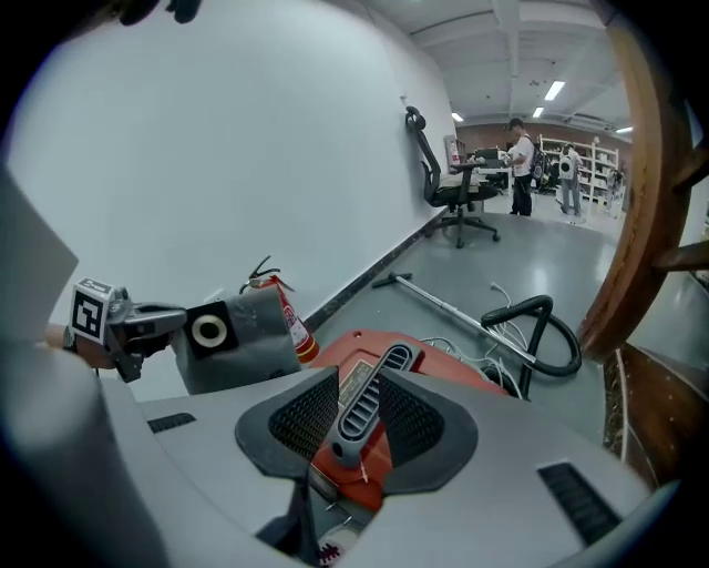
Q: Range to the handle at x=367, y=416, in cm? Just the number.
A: 12
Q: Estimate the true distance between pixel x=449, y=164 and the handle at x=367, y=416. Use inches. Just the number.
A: 110
